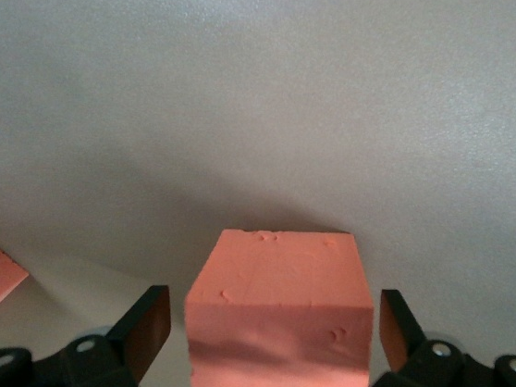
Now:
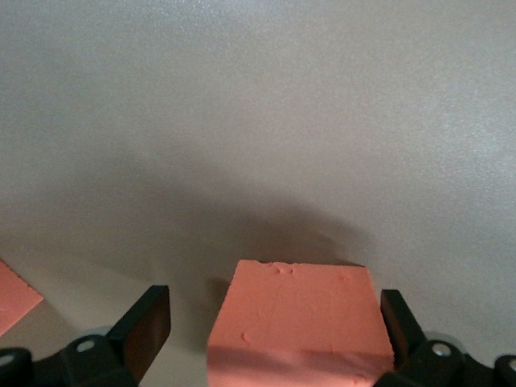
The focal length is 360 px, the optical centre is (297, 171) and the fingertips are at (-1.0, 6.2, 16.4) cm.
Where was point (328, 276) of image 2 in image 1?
[312, 242]
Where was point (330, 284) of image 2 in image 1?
[314, 249]
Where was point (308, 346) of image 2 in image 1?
[287, 301]
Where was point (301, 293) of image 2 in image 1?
[283, 256]
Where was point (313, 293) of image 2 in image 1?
[296, 257]
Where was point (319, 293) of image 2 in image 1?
[302, 257]
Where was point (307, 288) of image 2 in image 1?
[290, 252]
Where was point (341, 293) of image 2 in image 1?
[324, 255]
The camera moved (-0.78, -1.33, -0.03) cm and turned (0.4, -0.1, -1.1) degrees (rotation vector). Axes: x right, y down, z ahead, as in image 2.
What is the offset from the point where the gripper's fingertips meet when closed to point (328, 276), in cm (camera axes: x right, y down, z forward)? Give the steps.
Match in image 1: (312, 242)
Lens distortion: small
Corrected for the turn = (312, 242) rotated by (-0.4, 0.1, 1.1) degrees = (311, 245)
Disparity in y = 245 - 276 = -31 px
Pixels from centre = 245 - 171 = 74 px
Depth = (focal length × move down - pixels from centre × move ahead) / disparity = (360 × (-1.33) - 74 × (-0.03)) / (-31) = (-478.8 - (-2.22)) / (-31) = -476.58 / (-31) = 15.4 cm
Right of the camera = (x - centre x) × depth / focal length = (328 - 297) × 15.4 / 360 = 1.3 cm
Down from the camera = (y - centre y) × depth / focal length = (276 - 171) × 15.4 / 360 = 4.5 cm
Offset = (right, down, depth) - fingertips = (1.3, 4.5, 15.4) - (-1.0, 6.2, 16.4) = (2.3, -1.7, -1.0) cm
Between the fingers? maybe
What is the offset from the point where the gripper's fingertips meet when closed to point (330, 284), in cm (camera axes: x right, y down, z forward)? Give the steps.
Match in image 1: (314, 249)
Lens distortion: small
Corrected for the turn = (314, 249) rotated by (-0.4, 0.1, 1.1) degrees = (313, 252)
Disparity in y = 252 - 284 = -32 px
Pixels from centre = 252 - 171 = 81 px
Depth = (focal length × move down - pixels from centre × move ahead) / disparity = (360 × (-1.33) - 81 × (-0.03)) / (-32) = (-478.8 - (-2.43)) / (-32) = -476.37 / (-32) = 14.9 cm
Right of the camera = (x - centre x) × depth / focal length = (330 - 297) × 14.9 / 360 = 1.4 cm
Down from the camera = (y - centre y) × depth / focal length = (284 - 171) × 14.9 / 360 = 4.7 cm
Offset = (right, down, depth) - fingertips = (1.4, 4.7, 14.9) - (-1.0, 6.2, 16.4) = (2.4, -1.5, -1.5) cm
Between the fingers? maybe
